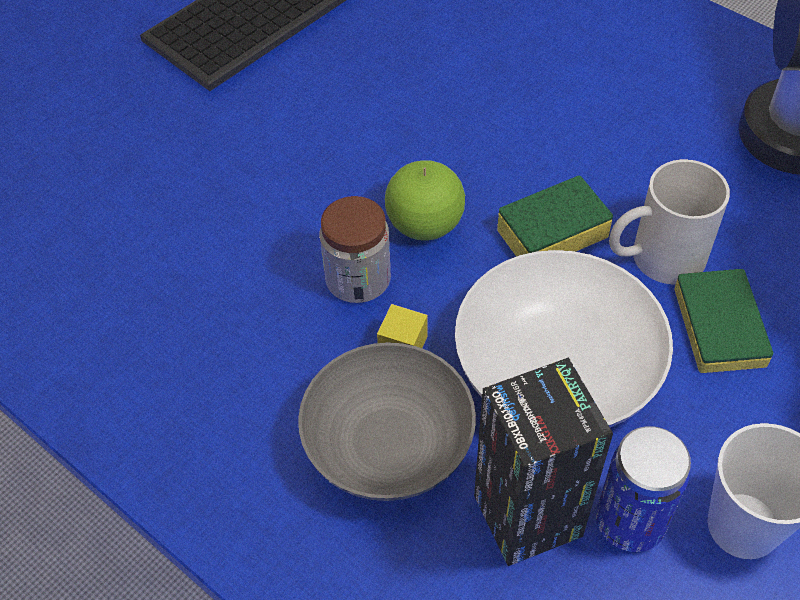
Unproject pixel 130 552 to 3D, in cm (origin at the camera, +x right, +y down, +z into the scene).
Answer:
(-47.3, 44.3, 187.1)

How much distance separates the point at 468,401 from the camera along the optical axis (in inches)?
37.60

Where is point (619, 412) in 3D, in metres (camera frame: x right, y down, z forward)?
(0.199, 0.102, 0.968)

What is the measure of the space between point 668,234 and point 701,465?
0.221 meters

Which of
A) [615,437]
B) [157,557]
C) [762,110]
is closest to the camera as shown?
[615,437]

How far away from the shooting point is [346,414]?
0.991 m

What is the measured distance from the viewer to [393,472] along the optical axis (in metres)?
0.958

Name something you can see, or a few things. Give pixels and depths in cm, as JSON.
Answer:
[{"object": "jar", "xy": [355, 249], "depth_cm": 100.2}, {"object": "bowl", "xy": [564, 322], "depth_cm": 104.9}]

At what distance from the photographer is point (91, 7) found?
135.2cm

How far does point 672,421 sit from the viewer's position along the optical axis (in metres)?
0.987

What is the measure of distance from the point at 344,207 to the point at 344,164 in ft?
0.572

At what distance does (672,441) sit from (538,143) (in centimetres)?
46.2

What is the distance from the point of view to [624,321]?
1031mm

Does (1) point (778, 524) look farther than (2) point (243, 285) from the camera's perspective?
No

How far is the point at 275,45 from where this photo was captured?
50.96 inches

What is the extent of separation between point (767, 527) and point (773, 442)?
3.16 inches

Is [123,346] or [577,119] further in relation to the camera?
[577,119]

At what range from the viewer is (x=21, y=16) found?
134.4cm
